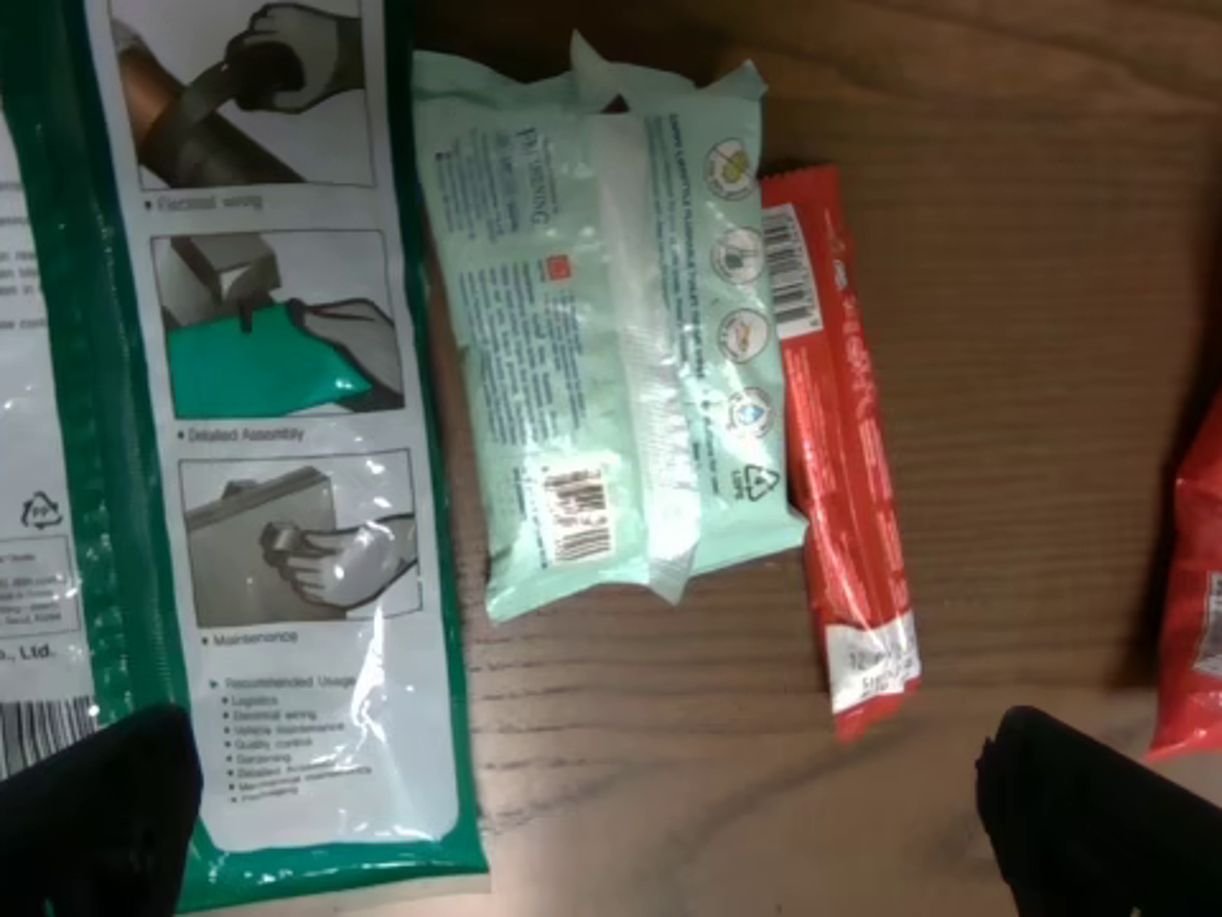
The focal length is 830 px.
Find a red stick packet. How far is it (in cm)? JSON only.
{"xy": [836, 429], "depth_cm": 21.3}
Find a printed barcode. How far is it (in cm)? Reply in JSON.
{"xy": [795, 304], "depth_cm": 20.3}
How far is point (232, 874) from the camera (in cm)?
20.2
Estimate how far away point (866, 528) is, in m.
0.222
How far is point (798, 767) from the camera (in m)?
0.245
